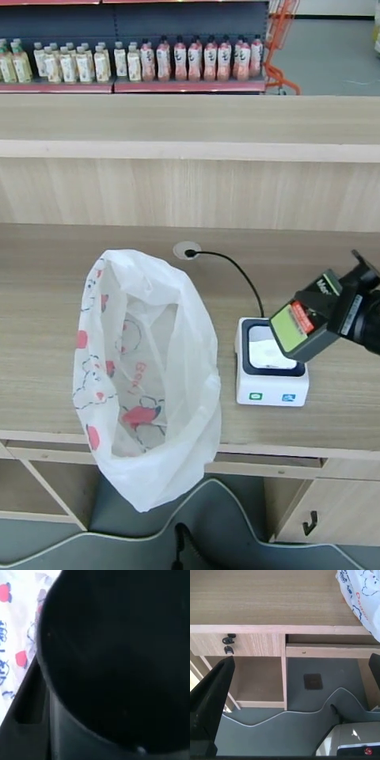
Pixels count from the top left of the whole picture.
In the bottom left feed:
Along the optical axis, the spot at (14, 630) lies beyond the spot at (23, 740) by 327mm.
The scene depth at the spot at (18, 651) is 408mm.
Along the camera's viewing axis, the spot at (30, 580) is 402mm out.
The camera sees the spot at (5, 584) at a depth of 387mm.
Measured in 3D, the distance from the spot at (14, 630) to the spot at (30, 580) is 82mm.
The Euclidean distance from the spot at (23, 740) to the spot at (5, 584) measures 361mm.
